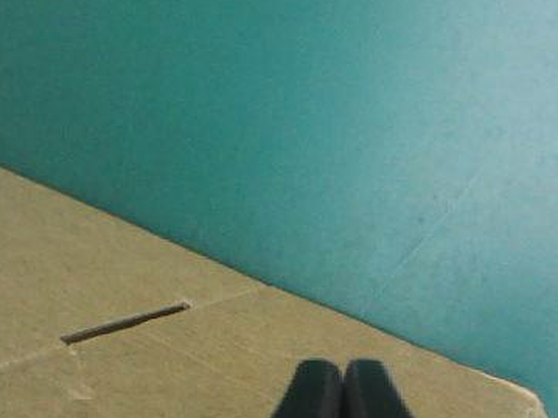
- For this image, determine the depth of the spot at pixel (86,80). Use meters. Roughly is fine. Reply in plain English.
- About 0.33 metres.
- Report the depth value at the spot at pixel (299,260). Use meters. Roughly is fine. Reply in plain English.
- It's 0.29 metres away.
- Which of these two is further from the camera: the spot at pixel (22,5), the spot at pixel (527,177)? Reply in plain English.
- Looks like the spot at pixel (22,5).
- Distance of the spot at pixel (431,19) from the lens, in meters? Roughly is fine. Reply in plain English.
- Maybe 0.29 metres.
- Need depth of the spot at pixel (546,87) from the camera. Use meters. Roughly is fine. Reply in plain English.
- Looks like 0.27 metres.
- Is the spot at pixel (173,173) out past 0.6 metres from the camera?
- No.
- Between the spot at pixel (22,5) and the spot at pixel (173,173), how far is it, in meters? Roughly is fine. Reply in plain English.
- Around 0.10 metres.
